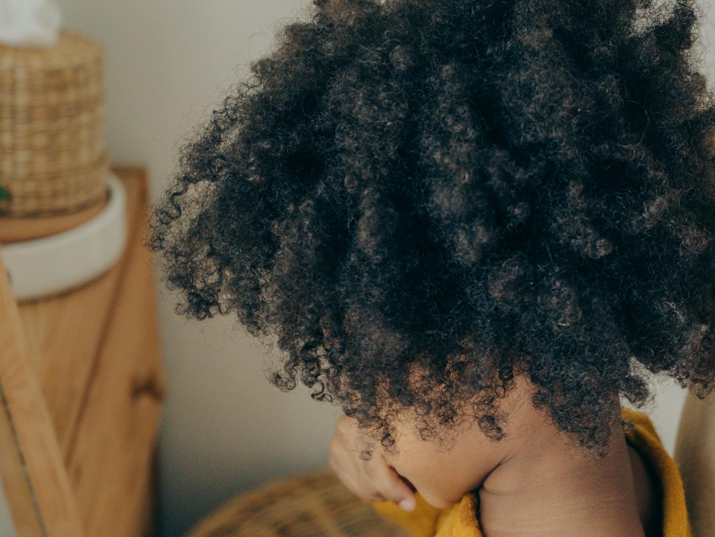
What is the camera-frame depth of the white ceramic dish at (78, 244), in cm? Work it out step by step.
Opposite edges: (11, 287), (126, 210)
Real size across the view ≈ 15.8 cm
Apparent size = √((126 − 11)² + (287 − 210)²) = 138 px
Focal length ≈ 890 px
Distance from the camera = focal length × real size ÷ apparent size = 890 × 15.8 ÷ 138 = 101.9 cm
